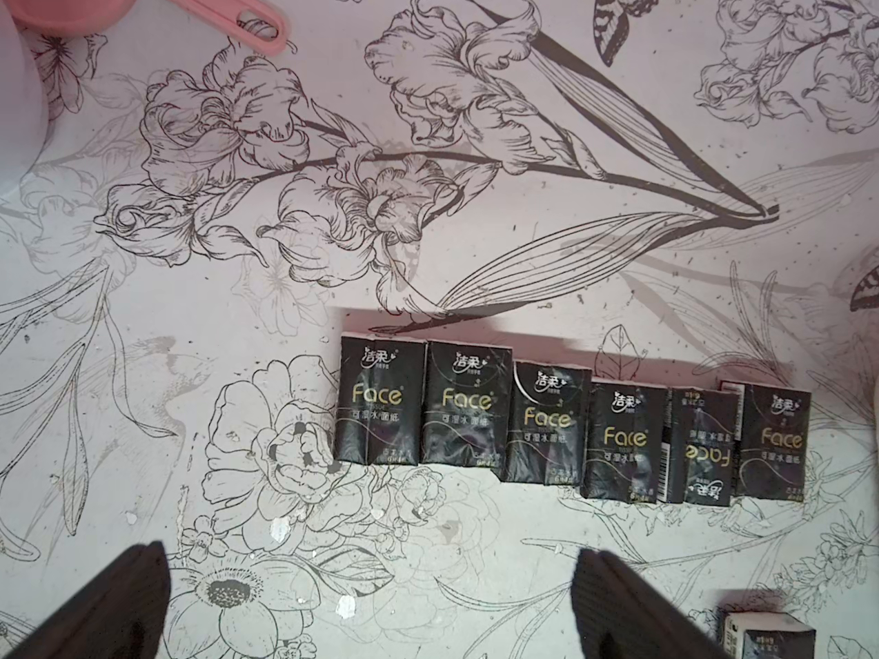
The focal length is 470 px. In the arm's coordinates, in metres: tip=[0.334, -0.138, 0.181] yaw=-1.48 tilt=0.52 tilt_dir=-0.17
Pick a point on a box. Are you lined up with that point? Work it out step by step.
Box: pixel (549, 401)
Going straight down, the gripper lands at: (336, 426)
Offset right in the picture ≈ 0.115 m
Offset up in the picture ≈ 0.011 m
Picture right, in the arm's axes = (cos(yaw), sin(yaw)) = (cos(-1.48), sin(-1.48)) = (0.091, -0.996)
Picture up, in the arm's axes = (-sin(yaw), cos(yaw)) = (0.996, 0.091)
Move = offset right × picture right + offset up × picture up = 0.115 × (0.091, -0.996) + 0.011 × (0.996, 0.091) = (0.021, -0.114) m
New position = tip + move = (0.334, -0.138) + (0.021, -0.114) = (0.355, -0.252) m
Distance to move = √(0.021² + (-0.114)²) = 0.116 m
Lined up (within 0.02 m)? 0.116 ≥ 0.02, so no
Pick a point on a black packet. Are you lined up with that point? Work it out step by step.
Black packet: pixel (379, 410)
Going straight down, the gripper lands at: (336, 426)
Offset right in the picture ≈ 0.023 m
Offset up in the picture ≈ 0.008 m
Picture right, in the arm's axes = (cos(yaw), sin(yaw)) = (cos(-1.48), sin(-1.48)) = (0.091, -0.996)
Picture up, in the arm's axes = (-sin(yaw), cos(yaw)) = (0.996, 0.091)
Move = offset right × picture right + offset up × picture up = 0.023 × (0.091, -0.996) + 0.008 × (0.996, 0.091) = (0.010, -0.022) m
New position = tip + move = (0.334, -0.138) + (0.010, -0.022) = (0.344, -0.160) m
Distance to move = √(0.010² + (-0.022)²) = 0.024 m
Lined up (within 0.02 m)? 0.024 ≥ 0.02, so no
